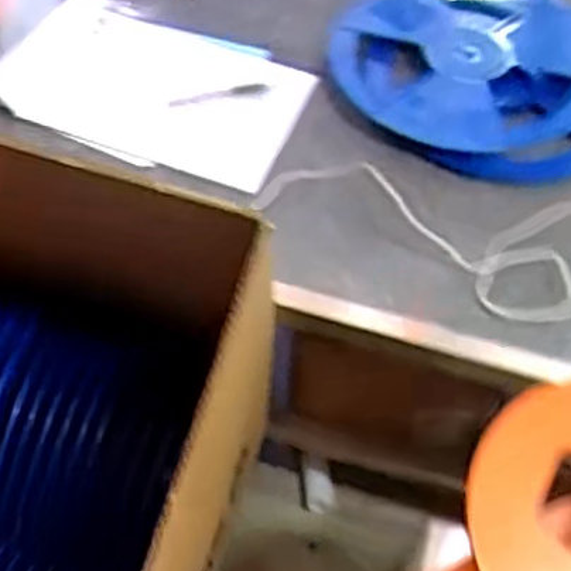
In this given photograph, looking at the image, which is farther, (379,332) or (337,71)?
(337,71)

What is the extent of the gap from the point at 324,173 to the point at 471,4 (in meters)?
0.31

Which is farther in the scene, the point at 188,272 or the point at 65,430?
the point at 65,430

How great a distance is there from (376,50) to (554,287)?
360 mm

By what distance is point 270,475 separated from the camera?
118.5 centimetres

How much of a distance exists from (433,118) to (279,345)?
1.017ft

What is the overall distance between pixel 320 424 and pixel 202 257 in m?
0.42

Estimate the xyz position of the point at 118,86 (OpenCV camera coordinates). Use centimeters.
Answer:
(-19.2, -22.8, 102.0)

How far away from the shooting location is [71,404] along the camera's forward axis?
86.4 cm

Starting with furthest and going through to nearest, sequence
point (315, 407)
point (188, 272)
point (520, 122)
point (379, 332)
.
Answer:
1. point (315, 407)
2. point (520, 122)
3. point (379, 332)
4. point (188, 272)

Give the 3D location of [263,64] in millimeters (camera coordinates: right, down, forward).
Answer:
(-26, -261, 1049)

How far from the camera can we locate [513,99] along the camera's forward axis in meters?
0.99

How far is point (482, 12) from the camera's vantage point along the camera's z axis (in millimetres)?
1071

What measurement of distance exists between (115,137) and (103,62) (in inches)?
4.23

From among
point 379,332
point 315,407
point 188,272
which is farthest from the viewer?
point 315,407

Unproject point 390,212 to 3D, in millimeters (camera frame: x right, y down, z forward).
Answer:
(110, -76, 919)

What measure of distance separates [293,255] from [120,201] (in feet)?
0.82

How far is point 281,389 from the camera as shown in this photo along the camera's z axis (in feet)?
3.55

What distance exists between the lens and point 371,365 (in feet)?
3.38

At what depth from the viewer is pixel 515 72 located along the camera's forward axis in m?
1.01

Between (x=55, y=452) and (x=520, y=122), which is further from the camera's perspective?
(x=520, y=122)

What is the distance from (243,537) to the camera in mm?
1136

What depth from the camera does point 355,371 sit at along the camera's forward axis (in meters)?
1.04
